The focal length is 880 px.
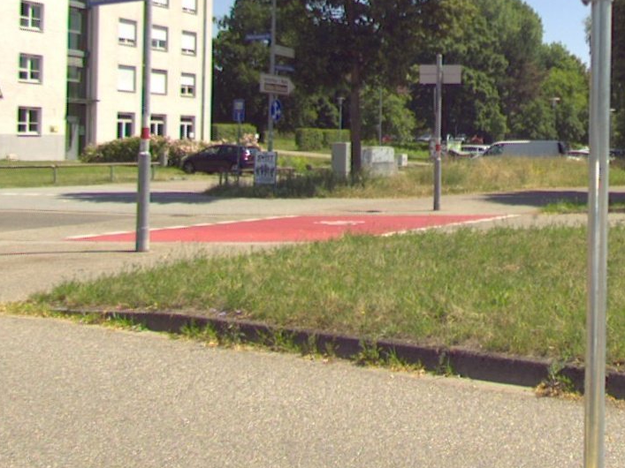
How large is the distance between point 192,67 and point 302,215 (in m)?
42.2

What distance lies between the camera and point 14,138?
48023 millimetres

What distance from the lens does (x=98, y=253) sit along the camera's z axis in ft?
39.7

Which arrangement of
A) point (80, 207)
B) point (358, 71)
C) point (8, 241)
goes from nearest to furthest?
point (8, 241) → point (80, 207) → point (358, 71)

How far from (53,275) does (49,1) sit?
42508 mm

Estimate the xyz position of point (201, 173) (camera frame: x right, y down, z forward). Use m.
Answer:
(-5.03, -2.78, 42.03)

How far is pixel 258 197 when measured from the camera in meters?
23.9

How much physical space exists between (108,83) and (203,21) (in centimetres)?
996

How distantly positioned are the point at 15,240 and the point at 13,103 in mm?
36171

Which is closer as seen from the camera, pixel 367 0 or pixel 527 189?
pixel 367 0

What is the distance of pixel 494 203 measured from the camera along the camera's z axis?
2236cm

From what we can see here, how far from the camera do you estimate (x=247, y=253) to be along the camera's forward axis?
1148 centimetres

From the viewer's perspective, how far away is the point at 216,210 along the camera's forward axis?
21030 mm

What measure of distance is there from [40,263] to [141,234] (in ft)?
11.8

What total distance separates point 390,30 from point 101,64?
3052 cm

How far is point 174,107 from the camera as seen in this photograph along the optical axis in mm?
58526

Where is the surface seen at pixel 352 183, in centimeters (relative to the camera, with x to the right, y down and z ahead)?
(115, -140, 2509)

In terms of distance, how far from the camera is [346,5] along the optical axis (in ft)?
84.5

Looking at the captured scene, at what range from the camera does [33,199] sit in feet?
82.3

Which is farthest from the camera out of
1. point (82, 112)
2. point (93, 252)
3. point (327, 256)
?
point (82, 112)

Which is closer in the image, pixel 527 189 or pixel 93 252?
pixel 93 252

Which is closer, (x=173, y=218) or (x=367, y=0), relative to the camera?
(x=173, y=218)

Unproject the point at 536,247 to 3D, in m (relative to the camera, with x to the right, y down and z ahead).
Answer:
(2.83, 0.19, 11.00)
